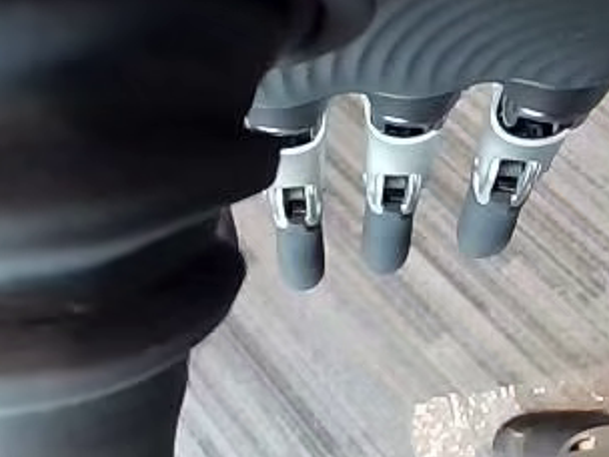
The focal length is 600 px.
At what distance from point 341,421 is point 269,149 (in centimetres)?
61.0

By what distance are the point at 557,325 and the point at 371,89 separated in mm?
547

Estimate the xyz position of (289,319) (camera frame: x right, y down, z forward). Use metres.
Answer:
(-0.017, 0.105, 0.681)

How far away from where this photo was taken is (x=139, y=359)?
0.060 m

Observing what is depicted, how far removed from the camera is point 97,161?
0.171 feet

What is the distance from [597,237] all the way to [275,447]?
40.3 cm

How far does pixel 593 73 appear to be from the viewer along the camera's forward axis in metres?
0.109

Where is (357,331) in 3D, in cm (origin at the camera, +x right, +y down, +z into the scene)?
(5.8, 11.3, 65.0)

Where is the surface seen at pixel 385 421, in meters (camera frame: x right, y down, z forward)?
(0.086, 0.206, 0.619)

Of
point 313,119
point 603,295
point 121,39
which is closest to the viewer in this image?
point 121,39

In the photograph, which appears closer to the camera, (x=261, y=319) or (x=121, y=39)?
(x=121, y=39)

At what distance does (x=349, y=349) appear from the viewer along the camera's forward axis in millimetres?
649

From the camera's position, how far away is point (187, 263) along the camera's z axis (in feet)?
0.212

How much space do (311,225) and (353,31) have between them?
0.109m

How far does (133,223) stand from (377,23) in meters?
0.048

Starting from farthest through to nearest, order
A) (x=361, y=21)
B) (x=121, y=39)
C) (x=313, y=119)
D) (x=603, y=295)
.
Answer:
(x=603, y=295) → (x=313, y=119) → (x=361, y=21) → (x=121, y=39)

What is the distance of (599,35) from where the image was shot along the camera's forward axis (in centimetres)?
9.7

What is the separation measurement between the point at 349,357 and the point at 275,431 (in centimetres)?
12.2

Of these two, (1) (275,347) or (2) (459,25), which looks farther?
(1) (275,347)

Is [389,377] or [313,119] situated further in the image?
[389,377]

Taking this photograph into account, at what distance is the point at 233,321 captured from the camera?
0.705m

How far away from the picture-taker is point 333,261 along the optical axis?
67.6 cm

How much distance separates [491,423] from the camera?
581mm
